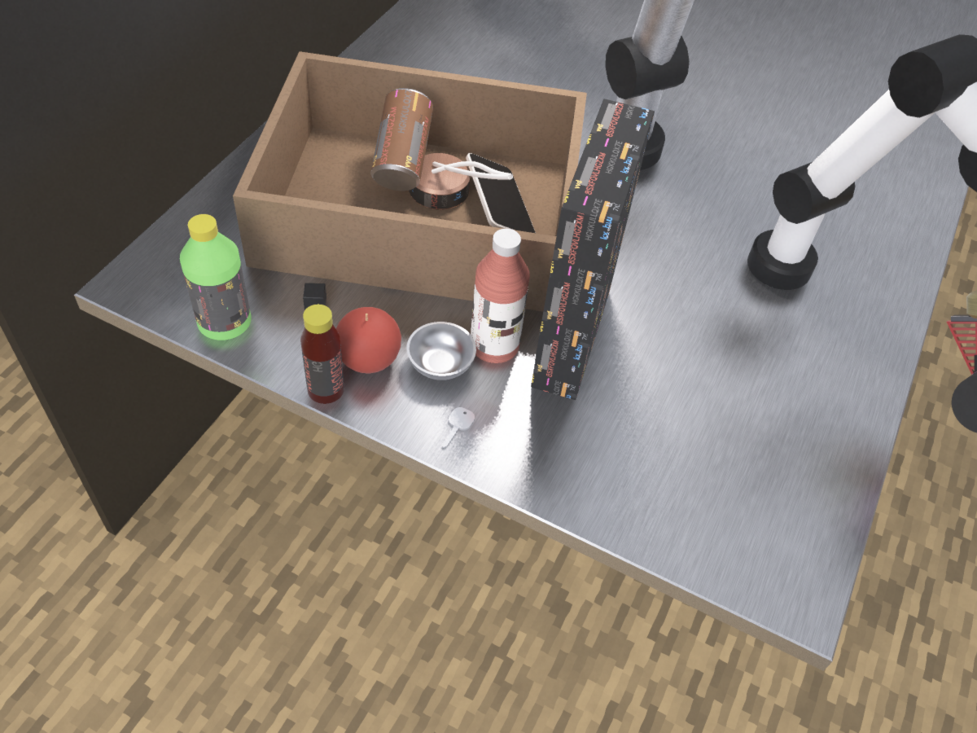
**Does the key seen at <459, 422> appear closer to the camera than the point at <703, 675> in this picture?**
yes

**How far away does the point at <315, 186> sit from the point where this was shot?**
1.310 m

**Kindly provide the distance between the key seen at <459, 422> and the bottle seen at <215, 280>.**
0.317 m

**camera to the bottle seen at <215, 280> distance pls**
1.058 m

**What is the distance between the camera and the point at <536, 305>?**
1.195 m

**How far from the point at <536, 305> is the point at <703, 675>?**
0.877 m

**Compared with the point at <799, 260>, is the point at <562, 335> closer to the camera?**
yes

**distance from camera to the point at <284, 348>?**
1.137 m

